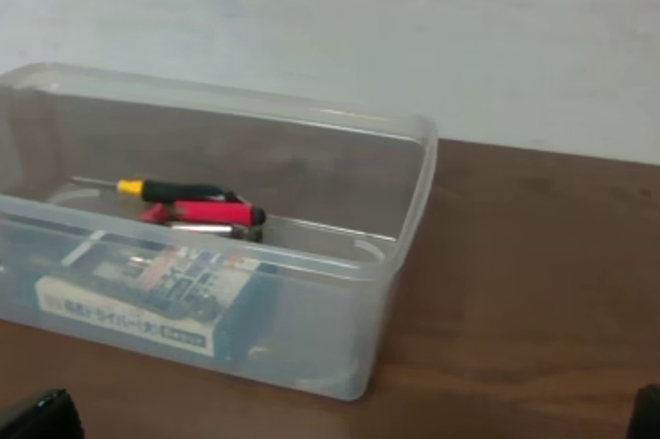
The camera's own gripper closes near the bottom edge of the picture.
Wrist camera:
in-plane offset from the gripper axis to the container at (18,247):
16.9 centimetres left; 6.6 centimetres down
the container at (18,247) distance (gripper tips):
26.6 centimetres
